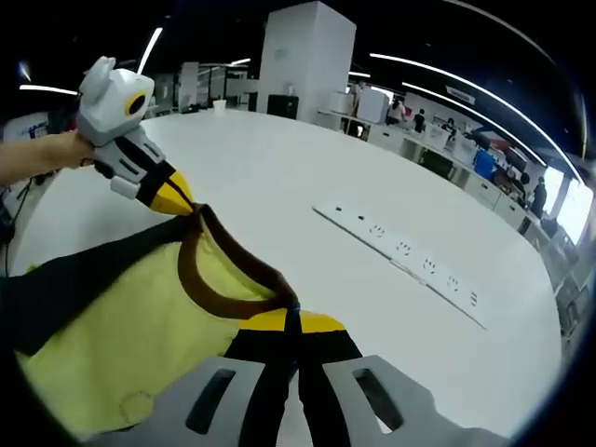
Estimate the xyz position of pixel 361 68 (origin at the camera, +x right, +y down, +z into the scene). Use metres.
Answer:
(2.164, -4.999, 4.570)

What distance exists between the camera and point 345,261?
19.5 cm

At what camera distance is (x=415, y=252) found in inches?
8.51

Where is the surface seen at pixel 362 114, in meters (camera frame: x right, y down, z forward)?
(0.771, -1.243, 1.877)

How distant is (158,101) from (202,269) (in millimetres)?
6649

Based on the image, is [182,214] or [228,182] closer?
[182,214]

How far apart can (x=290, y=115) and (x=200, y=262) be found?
2.650m

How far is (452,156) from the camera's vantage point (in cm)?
140.4

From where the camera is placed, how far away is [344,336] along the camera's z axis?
7.5 cm

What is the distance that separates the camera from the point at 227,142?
501mm

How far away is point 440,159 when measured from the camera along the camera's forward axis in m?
2.095

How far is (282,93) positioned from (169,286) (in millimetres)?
3028

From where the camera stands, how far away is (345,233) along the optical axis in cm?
23.3

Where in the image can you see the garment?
(121,326)

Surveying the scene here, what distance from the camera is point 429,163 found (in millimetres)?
2223

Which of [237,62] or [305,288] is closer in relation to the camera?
[305,288]

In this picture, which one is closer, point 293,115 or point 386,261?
point 386,261

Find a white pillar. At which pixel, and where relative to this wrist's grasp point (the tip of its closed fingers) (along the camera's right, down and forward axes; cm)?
(303,60), offset (11.0, -226.8, 186.1)

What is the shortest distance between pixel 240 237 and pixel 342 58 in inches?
132.86
